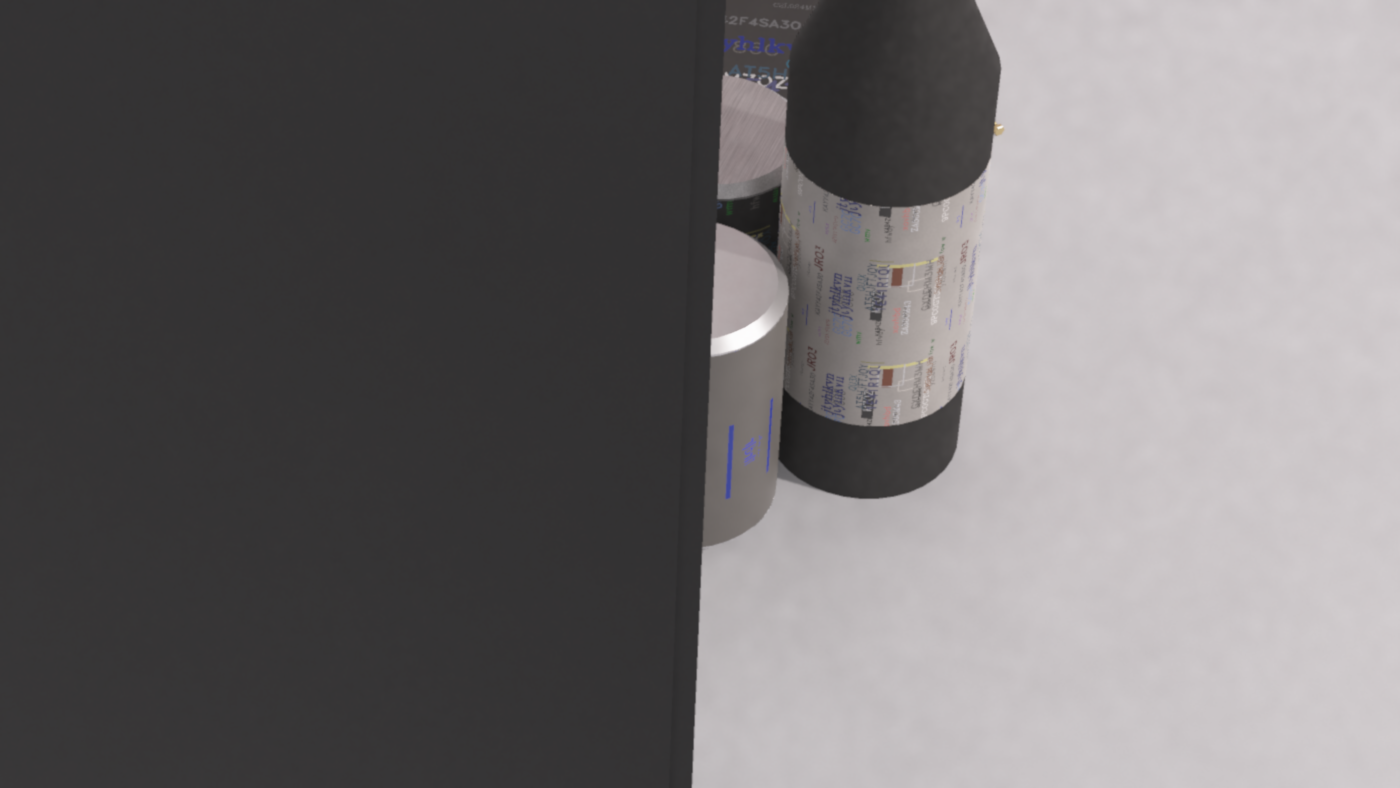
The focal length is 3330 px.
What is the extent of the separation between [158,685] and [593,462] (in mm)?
124

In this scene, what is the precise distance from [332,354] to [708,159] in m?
0.093

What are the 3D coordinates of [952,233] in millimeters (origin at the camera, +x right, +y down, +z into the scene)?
(92, -58, 1208)

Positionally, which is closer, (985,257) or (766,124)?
(766,124)

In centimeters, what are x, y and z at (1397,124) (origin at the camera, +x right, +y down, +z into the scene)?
(30.8, -11.9, 146.9)

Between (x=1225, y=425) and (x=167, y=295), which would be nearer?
(x=167, y=295)

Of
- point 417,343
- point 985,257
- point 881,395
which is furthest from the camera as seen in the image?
point 985,257

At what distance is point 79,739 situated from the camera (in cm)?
78.3

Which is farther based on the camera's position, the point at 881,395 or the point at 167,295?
the point at 881,395

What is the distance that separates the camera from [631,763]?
31.35 inches

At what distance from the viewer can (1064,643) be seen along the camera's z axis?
1243 millimetres

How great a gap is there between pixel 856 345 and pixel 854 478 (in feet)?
0.231

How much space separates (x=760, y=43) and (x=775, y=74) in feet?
0.073

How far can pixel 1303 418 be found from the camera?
52.49 inches

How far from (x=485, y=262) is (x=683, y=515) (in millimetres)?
90

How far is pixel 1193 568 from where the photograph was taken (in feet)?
4.175

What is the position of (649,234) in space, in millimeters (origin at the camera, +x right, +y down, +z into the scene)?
(-10, -33, 679)

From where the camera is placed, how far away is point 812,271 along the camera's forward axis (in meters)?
1.225

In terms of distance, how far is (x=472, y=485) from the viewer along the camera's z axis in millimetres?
728

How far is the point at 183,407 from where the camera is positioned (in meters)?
0.708

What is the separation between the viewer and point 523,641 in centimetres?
76.4

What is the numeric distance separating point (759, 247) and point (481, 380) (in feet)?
1.749

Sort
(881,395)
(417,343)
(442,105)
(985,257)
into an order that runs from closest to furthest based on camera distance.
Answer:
(442,105) → (417,343) → (881,395) → (985,257)
